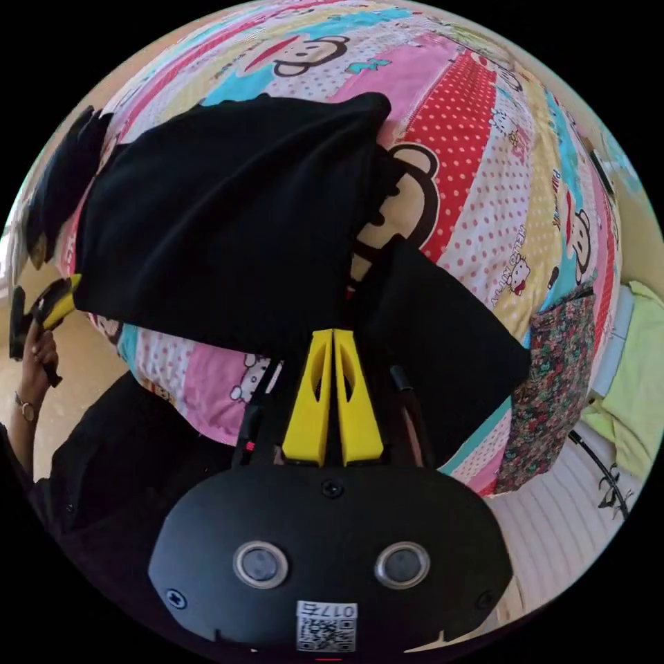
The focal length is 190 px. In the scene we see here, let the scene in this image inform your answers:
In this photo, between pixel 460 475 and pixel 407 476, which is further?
pixel 460 475

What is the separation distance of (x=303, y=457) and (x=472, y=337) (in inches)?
8.43

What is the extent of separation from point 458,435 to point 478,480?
0.287 meters

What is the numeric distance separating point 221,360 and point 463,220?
1.072 ft

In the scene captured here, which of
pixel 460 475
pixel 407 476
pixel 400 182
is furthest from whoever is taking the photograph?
pixel 460 475

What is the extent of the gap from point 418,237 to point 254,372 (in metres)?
0.237

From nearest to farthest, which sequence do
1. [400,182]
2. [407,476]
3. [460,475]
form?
[407,476], [400,182], [460,475]

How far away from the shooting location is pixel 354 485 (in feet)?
0.143

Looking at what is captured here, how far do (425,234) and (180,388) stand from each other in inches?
14.19

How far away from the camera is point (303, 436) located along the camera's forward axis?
0.206 ft

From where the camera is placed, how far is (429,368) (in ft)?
0.622

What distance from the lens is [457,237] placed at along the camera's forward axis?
0.570 ft

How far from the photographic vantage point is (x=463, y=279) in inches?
7.39

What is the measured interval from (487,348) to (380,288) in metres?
0.155

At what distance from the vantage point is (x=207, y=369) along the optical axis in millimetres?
208

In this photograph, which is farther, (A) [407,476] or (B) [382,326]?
(B) [382,326]

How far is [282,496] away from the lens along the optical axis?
41 mm

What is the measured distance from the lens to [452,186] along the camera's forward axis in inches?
6.10

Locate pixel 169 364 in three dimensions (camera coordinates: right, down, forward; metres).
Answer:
(-0.219, 0.036, 0.204)

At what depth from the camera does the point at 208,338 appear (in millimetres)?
194

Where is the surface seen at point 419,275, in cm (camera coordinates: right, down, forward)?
(7.9, -5.7, 16.2)

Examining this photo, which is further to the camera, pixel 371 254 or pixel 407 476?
pixel 371 254

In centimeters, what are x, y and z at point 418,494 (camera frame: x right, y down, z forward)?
(2.4, 4.4, 4.0)
